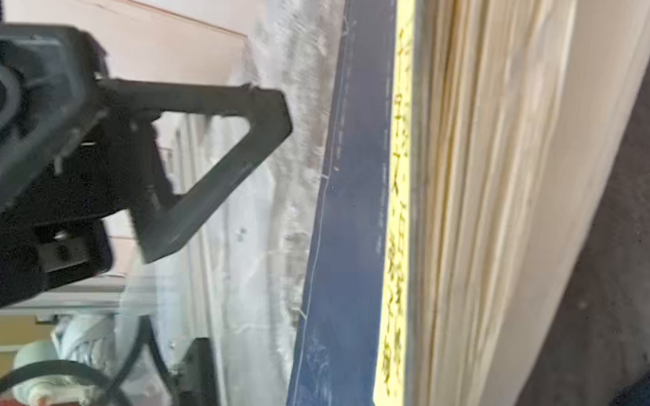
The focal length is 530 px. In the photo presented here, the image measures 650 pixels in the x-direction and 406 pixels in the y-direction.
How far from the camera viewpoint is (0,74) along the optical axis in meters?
0.111

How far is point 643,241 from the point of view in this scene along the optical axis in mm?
117

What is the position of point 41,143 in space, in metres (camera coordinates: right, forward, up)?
(-0.051, 0.109, 0.011)

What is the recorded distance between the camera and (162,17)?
1.505 ft

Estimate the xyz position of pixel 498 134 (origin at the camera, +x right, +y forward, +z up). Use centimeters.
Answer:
(2.6, 7.4, 1.0)

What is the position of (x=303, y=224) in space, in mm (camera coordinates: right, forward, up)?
(-9, 285, -10)

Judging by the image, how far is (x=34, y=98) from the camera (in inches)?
4.43

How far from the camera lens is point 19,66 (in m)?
0.112

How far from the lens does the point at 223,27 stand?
0.473m

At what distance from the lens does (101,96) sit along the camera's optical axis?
4.37 inches

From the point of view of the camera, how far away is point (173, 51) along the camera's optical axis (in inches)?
19.11

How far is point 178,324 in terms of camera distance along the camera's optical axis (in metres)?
0.470

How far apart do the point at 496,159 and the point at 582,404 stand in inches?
3.46

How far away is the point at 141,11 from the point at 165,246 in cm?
30.3

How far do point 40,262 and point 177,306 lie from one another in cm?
31.3
